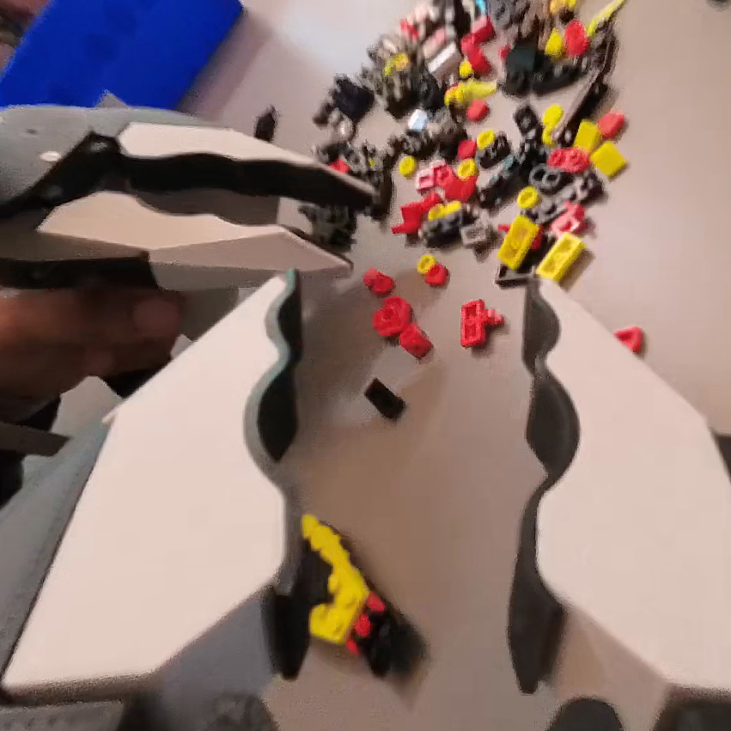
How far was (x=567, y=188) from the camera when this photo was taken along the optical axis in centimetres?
22.4

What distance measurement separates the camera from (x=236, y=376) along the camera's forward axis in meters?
0.103

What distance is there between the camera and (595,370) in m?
0.101

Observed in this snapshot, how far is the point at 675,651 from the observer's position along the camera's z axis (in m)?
0.064

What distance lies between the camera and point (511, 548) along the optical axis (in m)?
0.194
